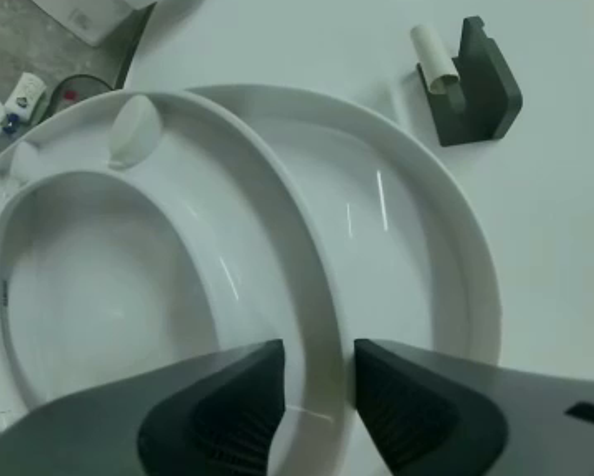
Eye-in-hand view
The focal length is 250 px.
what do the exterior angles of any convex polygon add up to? they always add up to 360 degrees, taking one at each corner.
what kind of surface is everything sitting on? a plain white tabletop
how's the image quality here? it's a bit soft and dim, with a slight greenish tint and some glare streaks.
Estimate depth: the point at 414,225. 17.1 cm
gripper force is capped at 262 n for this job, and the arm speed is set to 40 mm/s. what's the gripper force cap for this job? the gripper force is capped at 262 n.
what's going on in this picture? a gripper's two dark fingers are around the raised rim of a round white object, with a dark holder and a small pale cylinder nearby.
